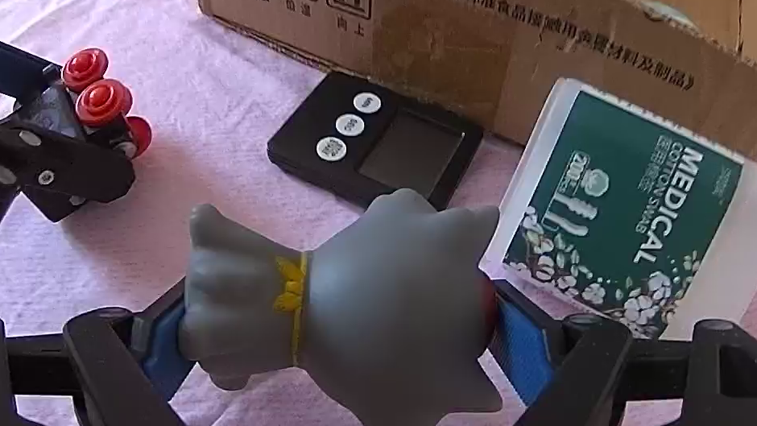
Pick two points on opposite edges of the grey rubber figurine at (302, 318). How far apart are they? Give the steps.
True span ≈ 6.1 cm
Opposite edges: (182, 320), (489, 317)
Span in the image = √((489 - 182)² + (320 - 317)²) = 307 px
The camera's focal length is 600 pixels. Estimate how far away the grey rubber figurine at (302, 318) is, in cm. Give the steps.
Distance = focal length × true span / span in the image = 600 × 6.1 / 307 = 11.9 cm
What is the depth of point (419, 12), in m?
0.214
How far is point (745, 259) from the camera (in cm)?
14.4
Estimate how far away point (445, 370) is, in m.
0.114
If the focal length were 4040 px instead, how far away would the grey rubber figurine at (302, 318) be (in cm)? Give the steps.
Distance = focal length × true span / span in the image = 4040 × 6.1 / 307 = 80.3 cm
